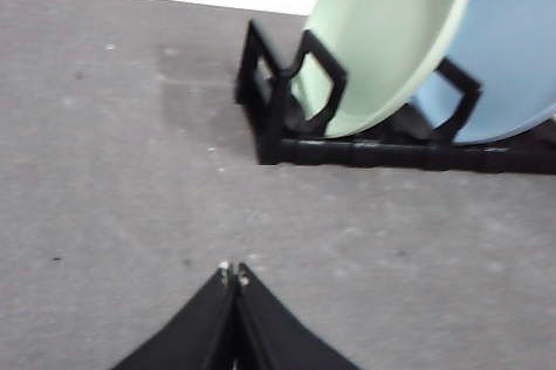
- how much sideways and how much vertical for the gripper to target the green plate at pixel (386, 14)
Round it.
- Right by 13 centimetres and up by 4 centimetres
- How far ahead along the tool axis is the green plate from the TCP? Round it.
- 36 centimetres
